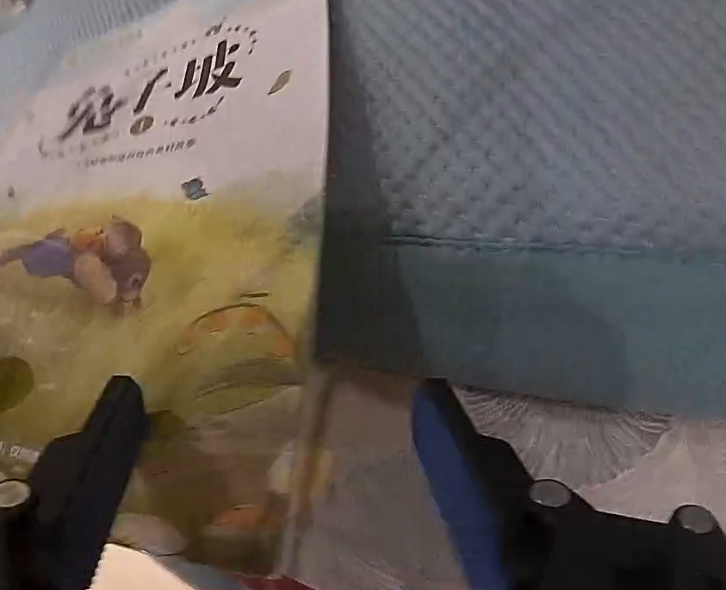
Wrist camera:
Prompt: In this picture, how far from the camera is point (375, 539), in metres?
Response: 0.147

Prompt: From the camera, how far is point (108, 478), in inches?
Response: 3.4

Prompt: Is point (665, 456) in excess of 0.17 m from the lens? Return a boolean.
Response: false

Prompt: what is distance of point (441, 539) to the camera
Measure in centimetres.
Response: 13.6

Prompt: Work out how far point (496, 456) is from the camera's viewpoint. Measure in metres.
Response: 0.089

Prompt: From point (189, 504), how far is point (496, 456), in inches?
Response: 2.8

